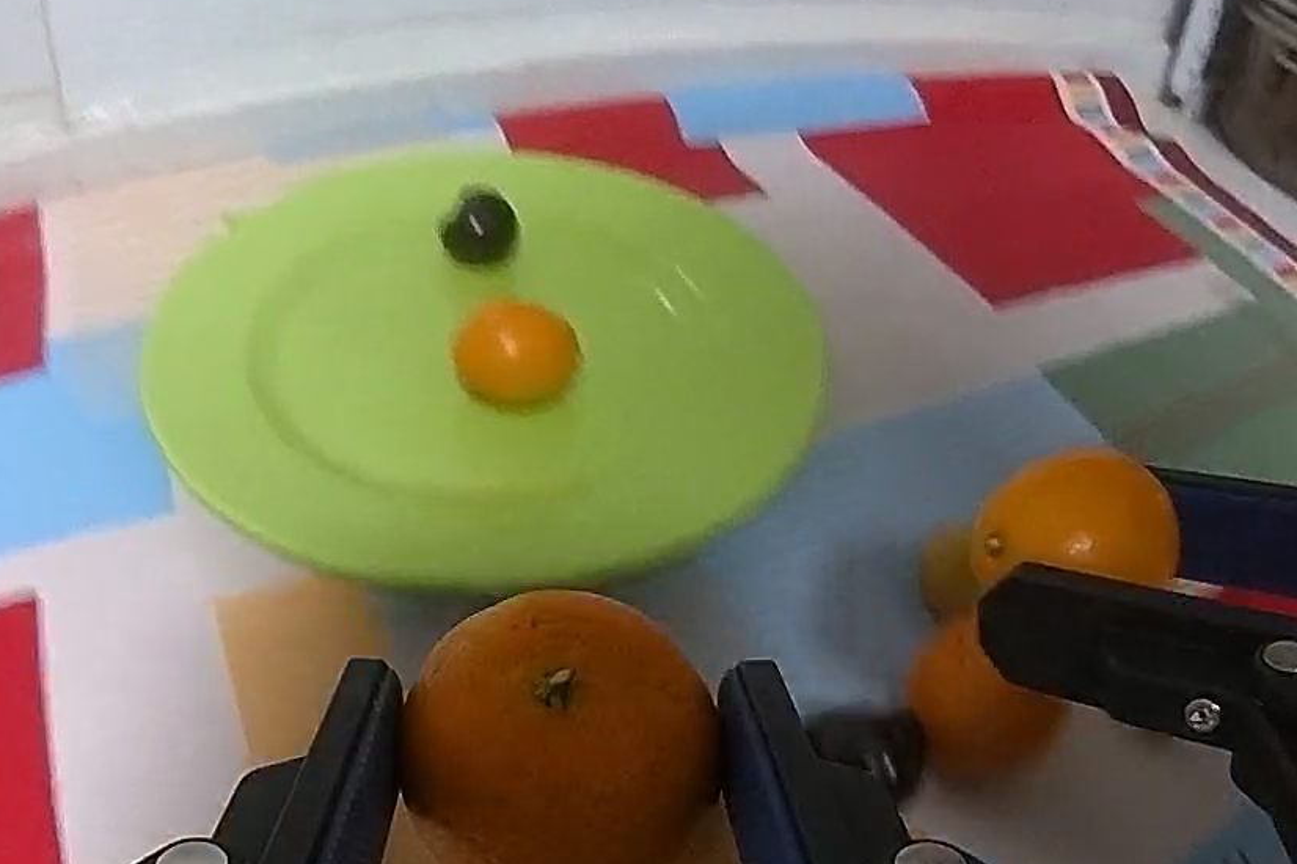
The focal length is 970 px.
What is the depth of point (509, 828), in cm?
10.0
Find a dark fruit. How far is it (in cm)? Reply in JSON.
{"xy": [476, 226], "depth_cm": 33.6}
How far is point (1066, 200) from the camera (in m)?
0.441
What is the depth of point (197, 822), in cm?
19.5
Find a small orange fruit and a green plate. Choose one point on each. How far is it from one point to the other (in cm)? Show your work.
Small orange fruit: pixel (515, 352), depth ≈ 27.8 cm
Green plate: pixel (258, 379), depth ≈ 29.3 cm
Gap across the image ≈ 8.2 cm
Depth gap = 29.3 - 27.8 = 1.5 cm
Total distance = sqrt(gap across the image^2 + depth gap^2) = sqrt(8.2^2 + 1.5^2) = 8.3 cm
